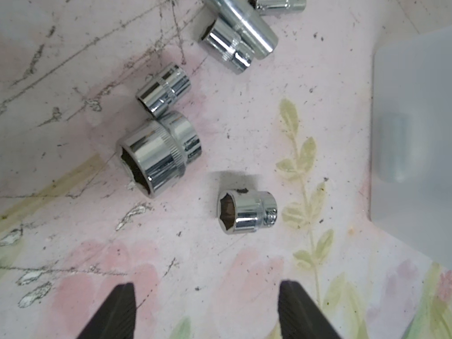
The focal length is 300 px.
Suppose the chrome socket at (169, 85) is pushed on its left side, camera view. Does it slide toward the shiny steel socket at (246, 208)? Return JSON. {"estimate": "yes"}
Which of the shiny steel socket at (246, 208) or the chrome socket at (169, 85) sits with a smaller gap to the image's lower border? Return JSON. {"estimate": "the shiny steel socket"}
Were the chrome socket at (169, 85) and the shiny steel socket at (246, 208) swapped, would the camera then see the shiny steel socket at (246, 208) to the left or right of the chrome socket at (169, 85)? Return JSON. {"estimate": "left"}
